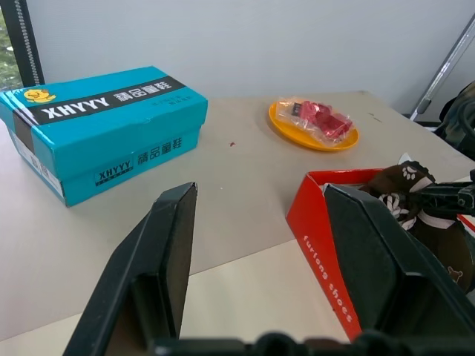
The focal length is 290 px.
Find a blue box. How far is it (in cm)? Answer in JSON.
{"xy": [87, 133], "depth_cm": 32.2}
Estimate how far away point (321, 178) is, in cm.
35.7
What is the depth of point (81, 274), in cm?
29.3
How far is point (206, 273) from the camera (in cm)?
32.3
